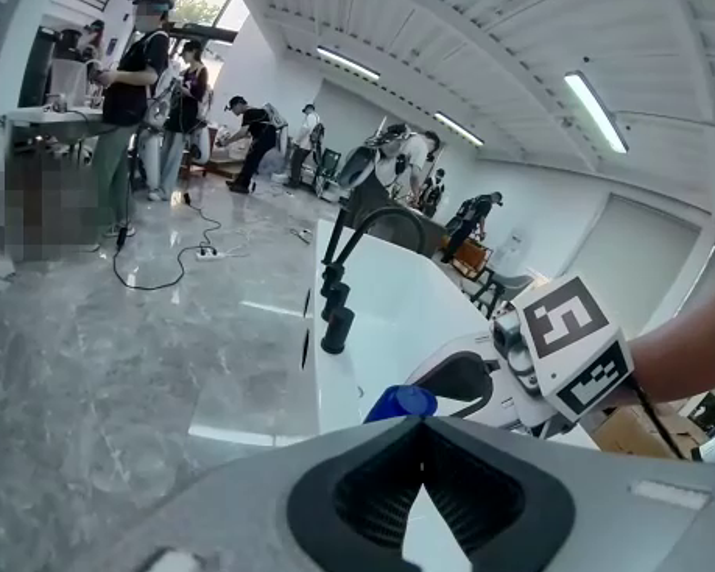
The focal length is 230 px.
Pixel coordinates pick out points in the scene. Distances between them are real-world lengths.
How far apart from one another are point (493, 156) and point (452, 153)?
3.218 ft

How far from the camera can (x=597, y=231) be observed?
250.7cm

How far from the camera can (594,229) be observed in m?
2.562

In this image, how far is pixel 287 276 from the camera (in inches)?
73.18

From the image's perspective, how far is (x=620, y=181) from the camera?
6.778 feet

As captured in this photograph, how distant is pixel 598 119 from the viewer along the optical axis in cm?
129.7

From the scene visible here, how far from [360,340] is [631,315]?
3717 mm

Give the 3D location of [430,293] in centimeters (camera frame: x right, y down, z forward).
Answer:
(40.0, 4.0, 124.6)

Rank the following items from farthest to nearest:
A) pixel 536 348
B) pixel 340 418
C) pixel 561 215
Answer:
pixel 561 215, pixel 340 418, pixel 536 348

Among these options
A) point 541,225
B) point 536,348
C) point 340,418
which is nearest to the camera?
point 536,348

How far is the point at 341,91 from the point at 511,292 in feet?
18.213

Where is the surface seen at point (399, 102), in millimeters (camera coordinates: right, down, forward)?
(717, -4107, 4501)

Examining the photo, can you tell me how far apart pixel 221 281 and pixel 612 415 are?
9.432ft

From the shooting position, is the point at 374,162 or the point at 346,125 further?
the point at 346,125

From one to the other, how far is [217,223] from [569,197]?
16.949 feet

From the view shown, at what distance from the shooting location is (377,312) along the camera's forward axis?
1.491 metres

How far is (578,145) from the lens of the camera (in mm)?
2159

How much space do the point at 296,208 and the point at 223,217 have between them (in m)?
1.477

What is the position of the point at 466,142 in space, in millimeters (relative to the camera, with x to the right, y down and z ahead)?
(2380, -3464, 4695)

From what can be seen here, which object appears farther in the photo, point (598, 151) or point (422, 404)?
point (598, 151)

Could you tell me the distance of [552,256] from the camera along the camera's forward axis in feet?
10.410

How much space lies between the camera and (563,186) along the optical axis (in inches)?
121.52

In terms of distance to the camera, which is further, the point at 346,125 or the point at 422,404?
the point at 346,125
